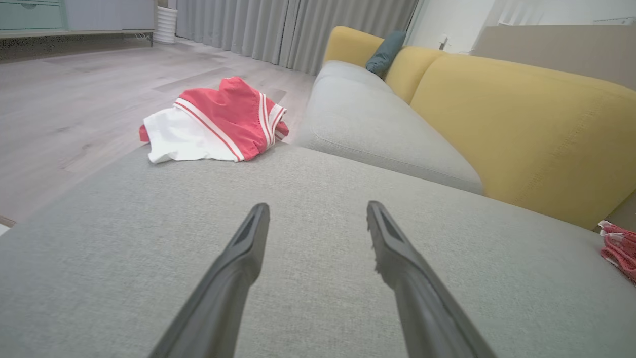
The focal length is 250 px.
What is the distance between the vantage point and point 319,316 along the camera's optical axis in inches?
7.92

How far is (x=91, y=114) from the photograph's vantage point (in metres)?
1.113

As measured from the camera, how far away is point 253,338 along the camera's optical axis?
0.177 m

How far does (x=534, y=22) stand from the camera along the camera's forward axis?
1.510 m

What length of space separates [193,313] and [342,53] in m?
2.984

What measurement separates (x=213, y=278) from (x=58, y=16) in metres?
2.525

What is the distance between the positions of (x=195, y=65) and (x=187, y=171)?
2.553m

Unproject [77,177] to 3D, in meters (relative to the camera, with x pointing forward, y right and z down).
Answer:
(0.763, -0.774, -0.007)

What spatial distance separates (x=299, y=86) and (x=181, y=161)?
2618mm

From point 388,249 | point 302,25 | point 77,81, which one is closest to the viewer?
point 388,249

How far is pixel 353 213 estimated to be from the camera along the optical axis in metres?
0.321

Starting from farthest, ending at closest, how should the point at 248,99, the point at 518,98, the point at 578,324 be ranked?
the point at 518,98, the point at 248,99, the point at 578,324

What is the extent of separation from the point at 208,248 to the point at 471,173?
30.56 inches

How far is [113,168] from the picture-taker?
31.0 cm

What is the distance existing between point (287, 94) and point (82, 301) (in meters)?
2.345

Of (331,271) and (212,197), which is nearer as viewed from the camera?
(331,271)

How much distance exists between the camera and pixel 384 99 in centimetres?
124.0

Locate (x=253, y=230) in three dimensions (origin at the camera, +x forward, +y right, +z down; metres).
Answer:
(0.087, -0.023, 0.018)

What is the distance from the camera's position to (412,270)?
7.1 centimetres

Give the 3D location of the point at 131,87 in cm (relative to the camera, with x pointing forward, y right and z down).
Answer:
(149.3, -114.8, -56.0)

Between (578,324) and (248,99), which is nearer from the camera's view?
(578,324)

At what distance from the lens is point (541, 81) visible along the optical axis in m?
0.700

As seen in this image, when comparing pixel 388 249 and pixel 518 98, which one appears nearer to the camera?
pixel 388 249
